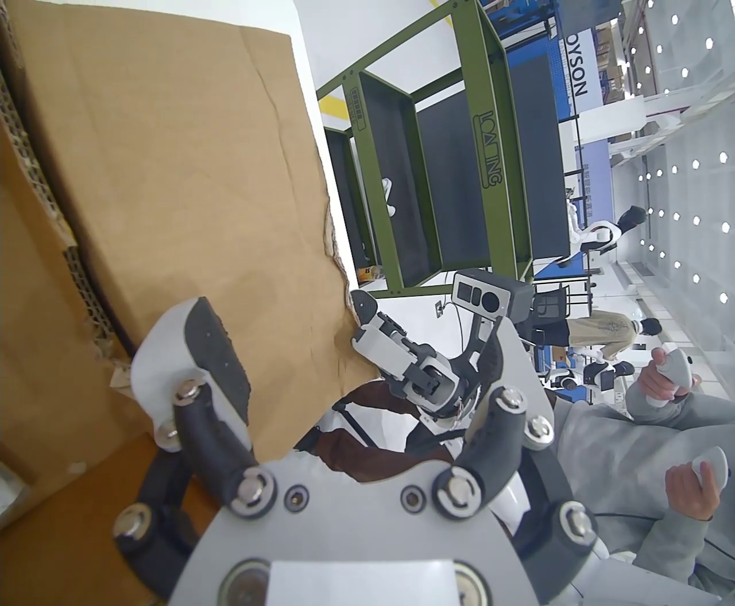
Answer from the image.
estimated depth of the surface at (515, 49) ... 3844 mm.
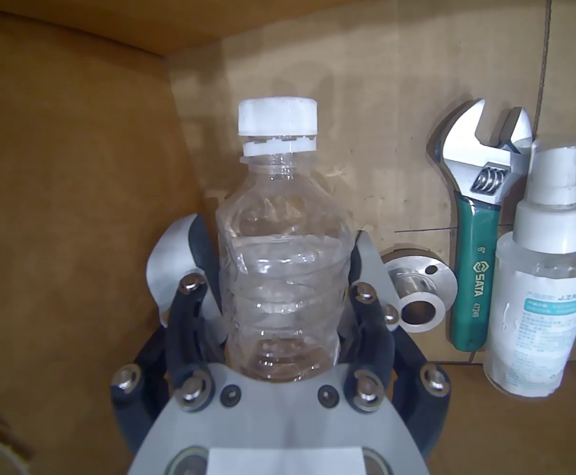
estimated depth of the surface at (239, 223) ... 88 mm.
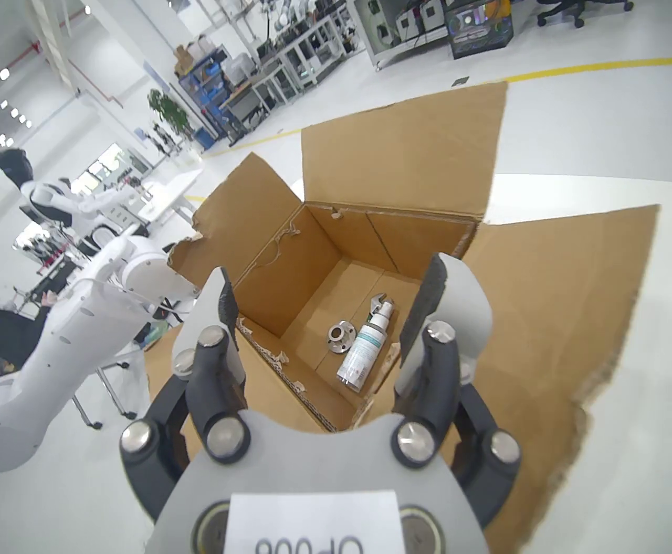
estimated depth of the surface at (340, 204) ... 387 mm.
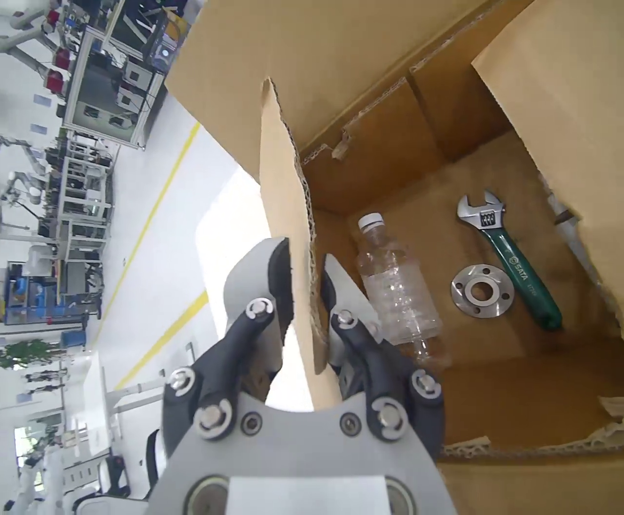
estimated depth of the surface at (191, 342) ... 1911 mm.
